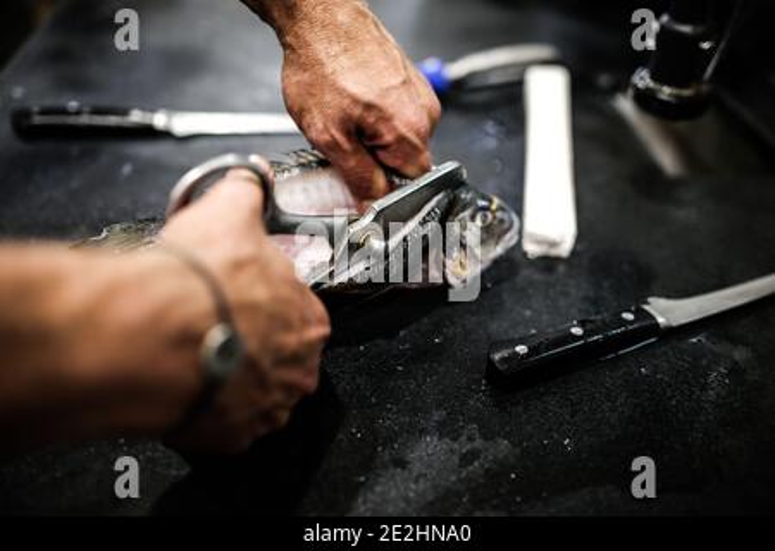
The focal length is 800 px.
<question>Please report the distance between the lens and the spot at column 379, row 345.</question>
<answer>52.4 centimeters</answer>
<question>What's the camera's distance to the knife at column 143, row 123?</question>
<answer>67.3 centimeters</answer>
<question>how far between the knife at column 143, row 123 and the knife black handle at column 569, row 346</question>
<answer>40.4 centimeters</answer>
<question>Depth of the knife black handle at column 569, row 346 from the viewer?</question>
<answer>49.4 centimeters</answer>
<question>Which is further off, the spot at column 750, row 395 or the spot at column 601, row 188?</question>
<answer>The spot at column 601, row 188</answer>
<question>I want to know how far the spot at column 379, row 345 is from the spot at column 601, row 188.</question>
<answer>25.8 centimeters</answer>
